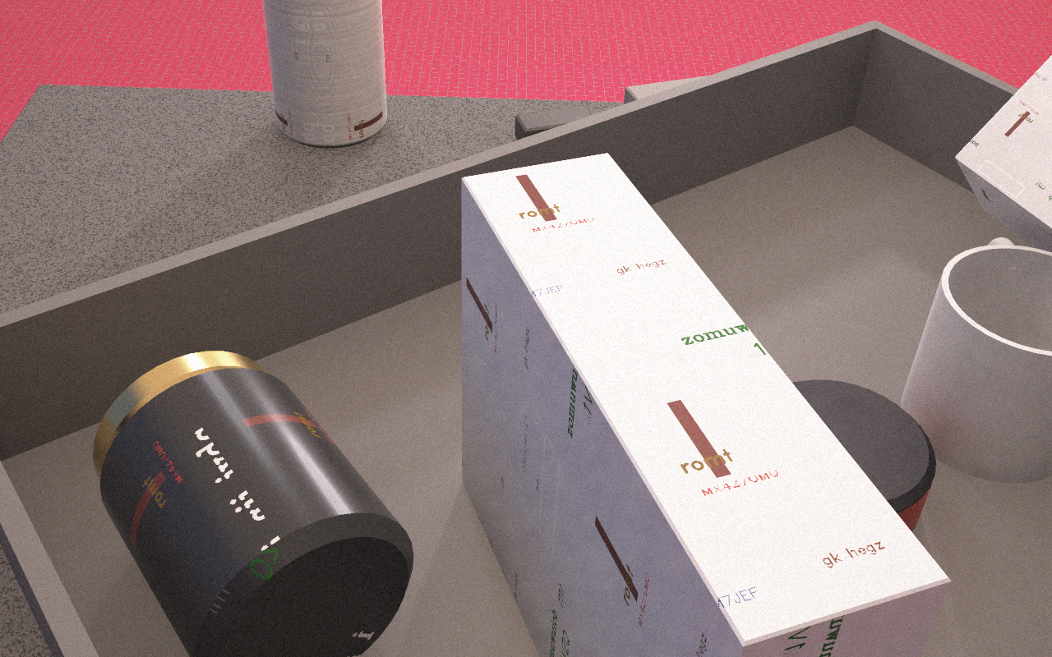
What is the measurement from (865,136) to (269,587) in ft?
1.820

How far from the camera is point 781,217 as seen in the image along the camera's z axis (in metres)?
0.708

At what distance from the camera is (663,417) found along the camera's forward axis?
0.330 meters

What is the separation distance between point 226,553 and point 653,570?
15.6 cm

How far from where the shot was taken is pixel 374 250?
59.7cm

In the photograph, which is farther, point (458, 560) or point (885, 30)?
point (885, 30)

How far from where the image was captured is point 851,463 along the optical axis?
31.8 centimetres

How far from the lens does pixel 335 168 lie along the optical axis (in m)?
0.739

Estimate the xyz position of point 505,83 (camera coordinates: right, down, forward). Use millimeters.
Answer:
(-45, -522, 2452)

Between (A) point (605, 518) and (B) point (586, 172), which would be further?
(B) point (586, 172)

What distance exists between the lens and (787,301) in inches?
25.30

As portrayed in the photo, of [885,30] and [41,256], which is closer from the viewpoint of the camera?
[41,256]

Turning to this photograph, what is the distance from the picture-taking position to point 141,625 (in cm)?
46.4

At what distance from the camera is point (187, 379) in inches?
17.65

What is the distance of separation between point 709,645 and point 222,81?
7.581 feet

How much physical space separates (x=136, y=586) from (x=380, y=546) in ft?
0.424

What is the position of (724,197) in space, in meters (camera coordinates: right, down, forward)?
(0.124, -0.082, 0.723)
